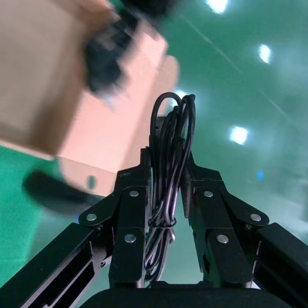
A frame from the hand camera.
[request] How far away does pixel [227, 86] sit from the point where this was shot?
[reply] about 708 millimetres
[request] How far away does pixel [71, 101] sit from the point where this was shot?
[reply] about 429 millimetres
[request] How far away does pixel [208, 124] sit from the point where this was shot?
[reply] about 688 millimetres
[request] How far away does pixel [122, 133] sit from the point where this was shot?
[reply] about 502 millimetres
